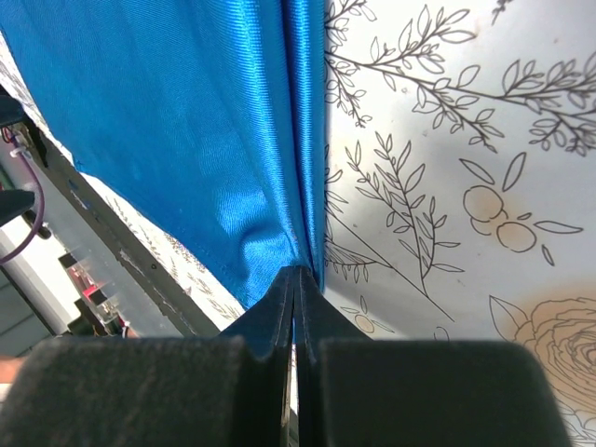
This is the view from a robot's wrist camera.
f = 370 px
Prompt: am I lined up on the blue cloth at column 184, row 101 to within 3 centimetres
True or false?
Response: False

Prompt: If the hand keeps moving straight where it points, how far until the fingertips are level with the blue cloth (centimetres)? Round it. Say it as you would aloud.
Response: Four centimetres

